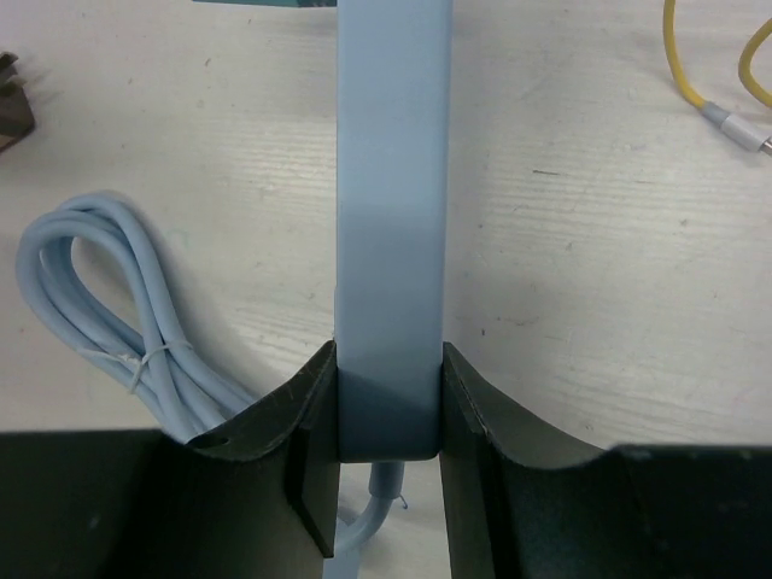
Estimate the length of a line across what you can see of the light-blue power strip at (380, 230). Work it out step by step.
Actual size ≈ 2.6 cm
Opposite edges: (336, 230), (444, 231)
Apparent size = √((444 - 336)² + (231 - 230)²) = 108 px
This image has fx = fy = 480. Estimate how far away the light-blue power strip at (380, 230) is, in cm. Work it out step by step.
Distance from the camera = focal length · actual size / apparent size = 480 · 2.6 / 108 = 11.6 cm
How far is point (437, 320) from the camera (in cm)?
11.6
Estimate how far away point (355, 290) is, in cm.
11.4
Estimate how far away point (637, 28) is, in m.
0.17
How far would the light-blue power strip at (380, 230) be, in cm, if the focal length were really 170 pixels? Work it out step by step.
Distance from the camera = focal length · actual size / apparent size = 170 · 2.6 / 108 = 4.1 cm
